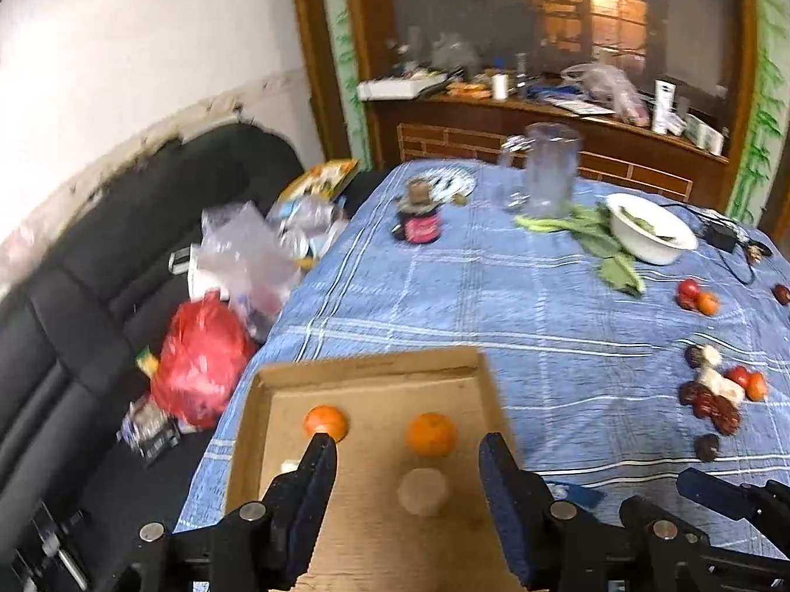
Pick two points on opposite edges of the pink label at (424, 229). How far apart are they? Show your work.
Physical size ≈ 4.8 cm
Opposite edges: (404, 232), (439, 227)
Size in pixels = sqrt((439 - 404)^2 + (232 - 227)^2) = 35 px
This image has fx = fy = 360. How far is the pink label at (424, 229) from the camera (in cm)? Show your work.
Distance = focal length * physical size / size in pixels = 360 * 4.8 / 35 = 49.4 cm
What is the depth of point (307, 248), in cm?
94.0
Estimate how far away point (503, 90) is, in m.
0.835
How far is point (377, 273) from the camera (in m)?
0.441
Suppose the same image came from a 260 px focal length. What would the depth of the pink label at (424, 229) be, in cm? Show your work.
Distance = focal length * physical size / size in pixels = 260 * 4.8 / 35 = 35.7 cm
